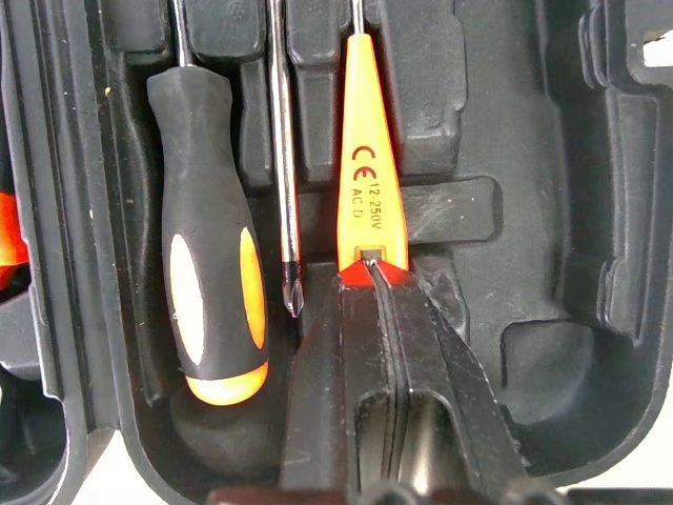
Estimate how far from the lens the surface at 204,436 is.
4.4 inches

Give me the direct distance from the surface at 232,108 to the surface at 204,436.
3.4 inches

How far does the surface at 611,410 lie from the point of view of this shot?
4.5 inches

